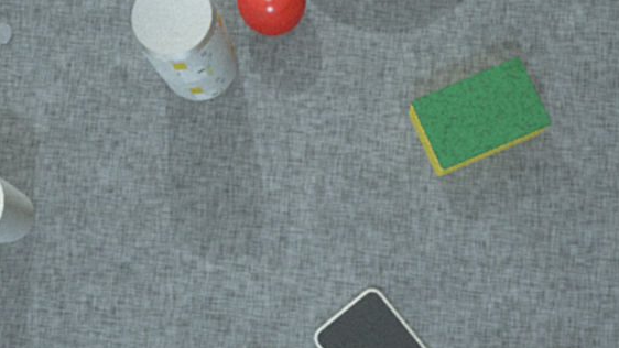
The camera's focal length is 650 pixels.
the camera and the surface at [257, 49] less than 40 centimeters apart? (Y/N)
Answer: N.
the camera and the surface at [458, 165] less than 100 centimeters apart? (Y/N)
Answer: Y.
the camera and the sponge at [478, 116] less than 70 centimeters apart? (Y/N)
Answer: Y.
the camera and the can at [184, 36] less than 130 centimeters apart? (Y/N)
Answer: Y.
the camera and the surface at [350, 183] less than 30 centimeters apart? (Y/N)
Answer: N.
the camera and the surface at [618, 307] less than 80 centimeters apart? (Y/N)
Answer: Y.
